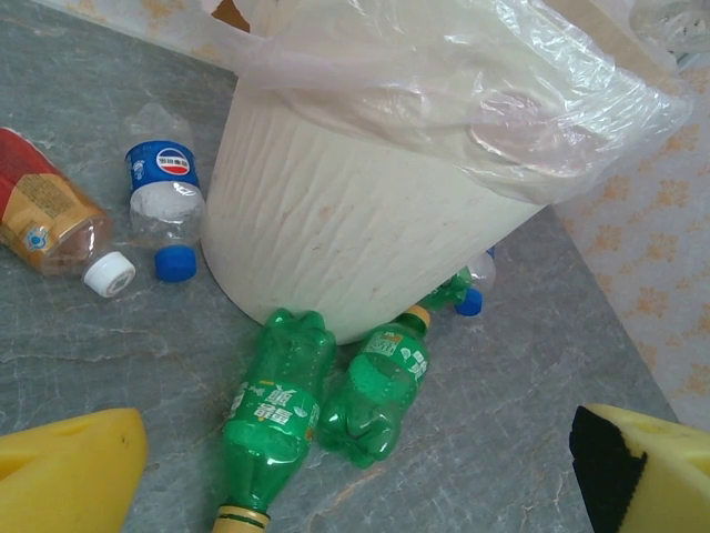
[request] If the gripper pulled the white cap at (112, 272) sideways toward itself, which way would the white cap at (112, 272) slide, right or left, from the camera's view?
[reply] right
[request] Along the image's horizontal, which way should someone push the white cap at (112, 272) to move it toward the green bottle at (361, 419), right or left?
[reply] right
